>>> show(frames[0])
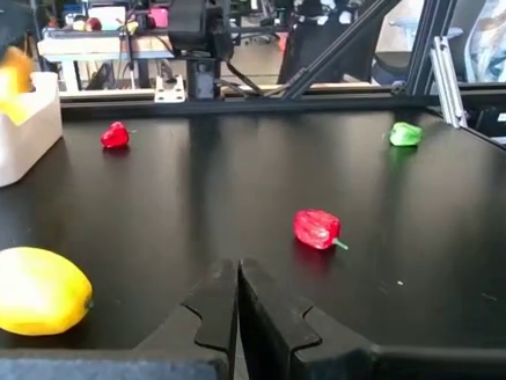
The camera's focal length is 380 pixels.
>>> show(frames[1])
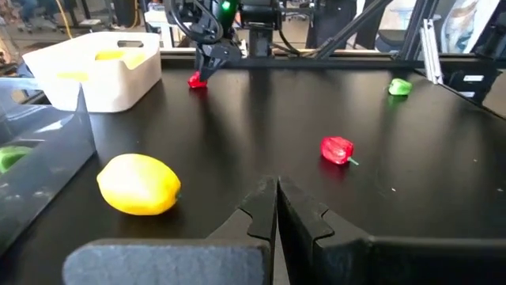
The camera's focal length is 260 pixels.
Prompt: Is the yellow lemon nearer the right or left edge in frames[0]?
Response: left

